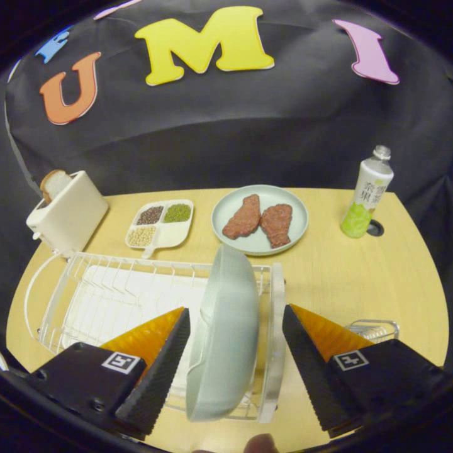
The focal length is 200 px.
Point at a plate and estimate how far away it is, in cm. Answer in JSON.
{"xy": [253, 244], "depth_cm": 38.9}
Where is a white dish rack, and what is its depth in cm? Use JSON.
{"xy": [117, 291], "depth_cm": 31.7}
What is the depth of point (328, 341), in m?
0.086
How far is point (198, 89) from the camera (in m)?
0.386
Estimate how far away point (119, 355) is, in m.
0.063
